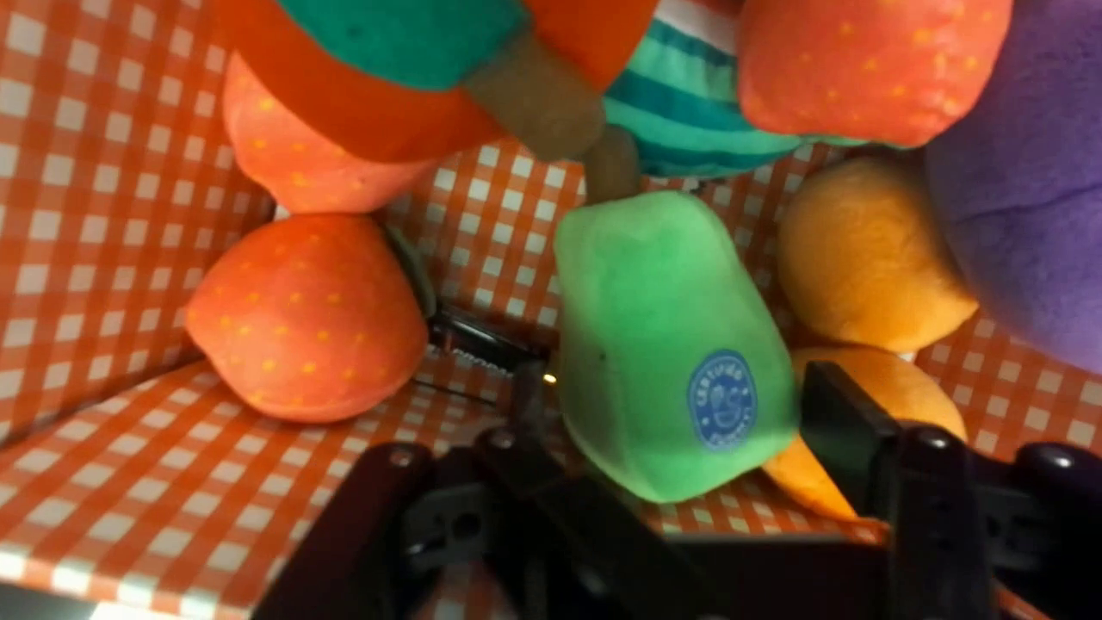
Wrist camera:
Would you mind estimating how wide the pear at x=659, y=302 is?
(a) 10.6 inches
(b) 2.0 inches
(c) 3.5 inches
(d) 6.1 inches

b

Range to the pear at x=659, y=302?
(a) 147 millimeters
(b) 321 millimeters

a

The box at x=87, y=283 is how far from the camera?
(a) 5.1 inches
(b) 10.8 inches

a

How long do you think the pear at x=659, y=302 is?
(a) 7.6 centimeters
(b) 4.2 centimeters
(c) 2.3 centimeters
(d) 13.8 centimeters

a

